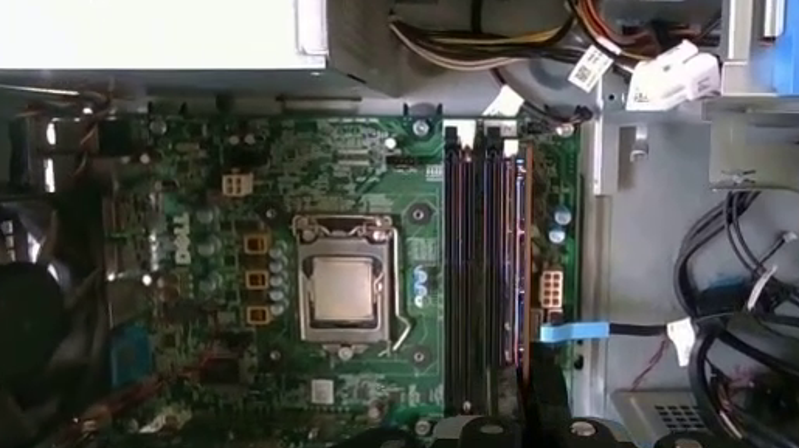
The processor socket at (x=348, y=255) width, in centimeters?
5
